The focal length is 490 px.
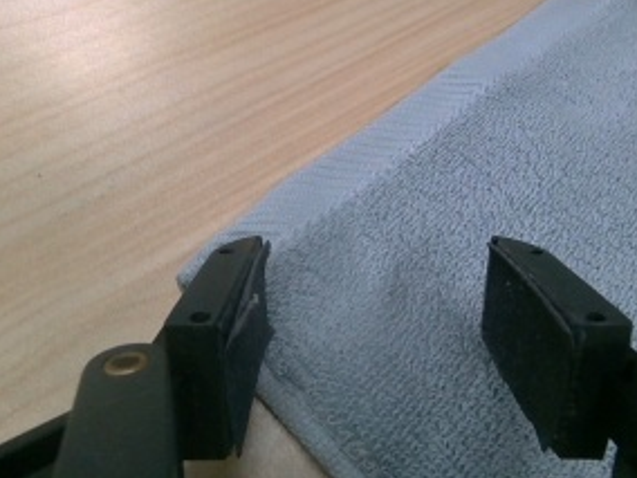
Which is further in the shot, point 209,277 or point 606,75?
point 606,75

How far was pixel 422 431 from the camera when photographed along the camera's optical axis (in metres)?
0.09

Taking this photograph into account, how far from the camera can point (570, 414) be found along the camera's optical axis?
0.07 m

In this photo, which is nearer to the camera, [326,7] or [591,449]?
[591,449]

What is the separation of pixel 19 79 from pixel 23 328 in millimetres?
77

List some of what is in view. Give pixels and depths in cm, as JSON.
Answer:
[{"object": "towel", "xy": [582, 144], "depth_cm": 16.2}]

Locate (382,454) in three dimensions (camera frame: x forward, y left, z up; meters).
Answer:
(0.086, -0.011, -0.038)

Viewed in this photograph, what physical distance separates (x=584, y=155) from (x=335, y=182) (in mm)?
91

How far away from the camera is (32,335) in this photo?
10.5 cm

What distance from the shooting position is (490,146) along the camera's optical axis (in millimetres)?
150

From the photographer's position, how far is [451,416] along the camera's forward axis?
0.09 metres

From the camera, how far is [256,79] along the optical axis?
0.513 ft

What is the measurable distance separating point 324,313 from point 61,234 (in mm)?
68

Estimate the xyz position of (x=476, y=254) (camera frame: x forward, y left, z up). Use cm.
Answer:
(11.7, -3.8, -0.4)

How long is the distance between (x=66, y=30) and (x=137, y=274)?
0.299ft

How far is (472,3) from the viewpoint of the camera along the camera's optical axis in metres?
0.20

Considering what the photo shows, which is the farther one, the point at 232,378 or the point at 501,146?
the point at 501,146

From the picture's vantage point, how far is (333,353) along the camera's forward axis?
0.308ft
